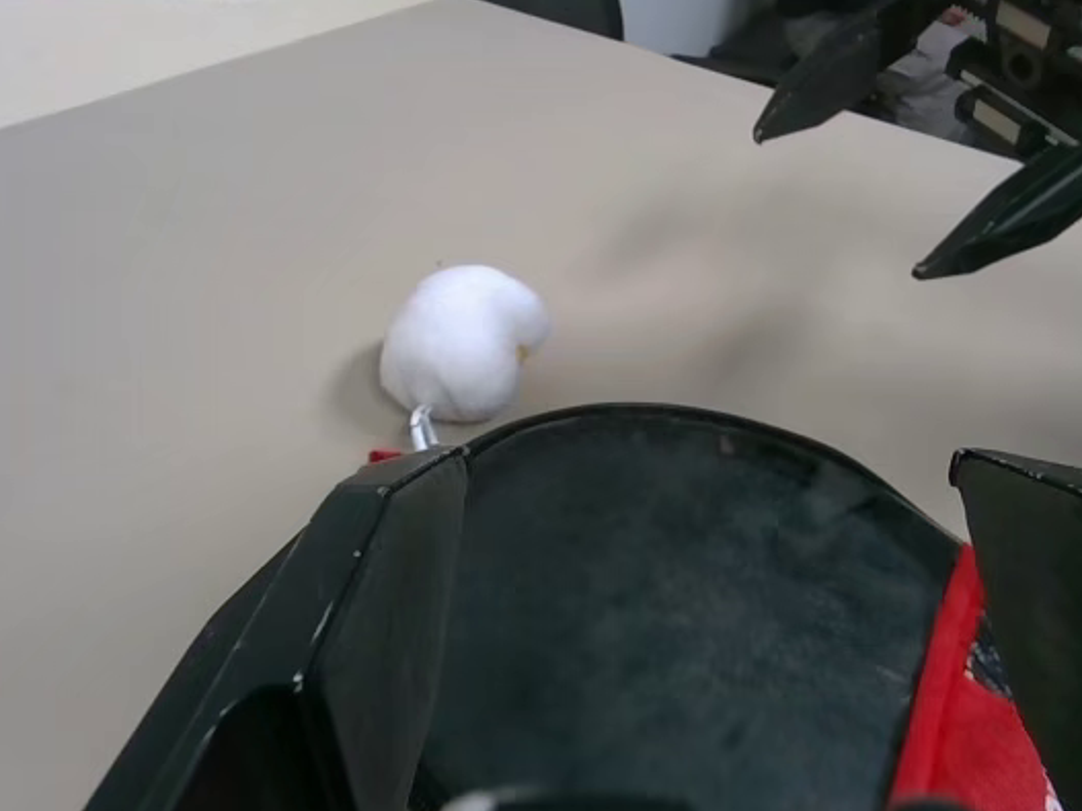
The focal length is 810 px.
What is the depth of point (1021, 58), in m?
0.23
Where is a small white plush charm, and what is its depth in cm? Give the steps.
Location: (456, 345)
Opposite edges: (411, 427), (503, 274)
Span in the image = √((503 - 411)² + (427 - 274)²) = 179 px
True span ≈ 6.3 cm
Depth = focal length × true span / span in the image = 810 × 6.3 / 179 = 28.5 cm
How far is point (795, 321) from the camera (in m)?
0.37
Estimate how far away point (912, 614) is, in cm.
23.9
